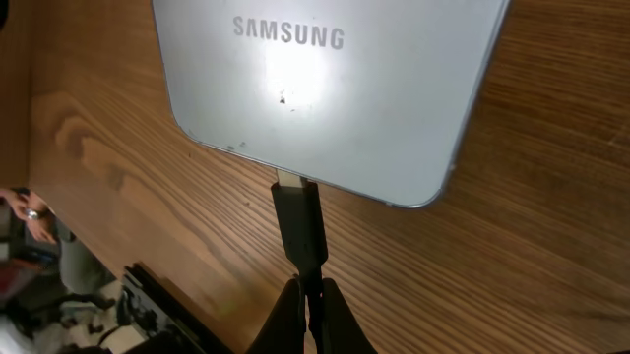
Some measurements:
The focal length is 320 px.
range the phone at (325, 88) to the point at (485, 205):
8in
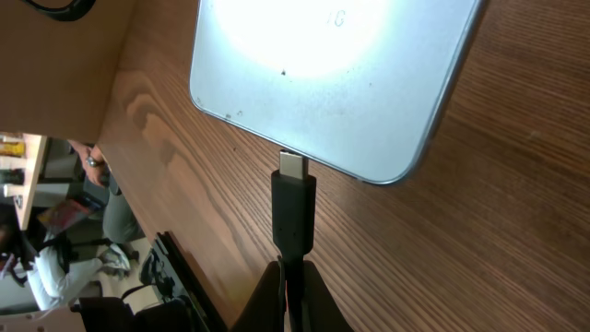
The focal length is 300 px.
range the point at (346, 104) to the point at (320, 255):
10in
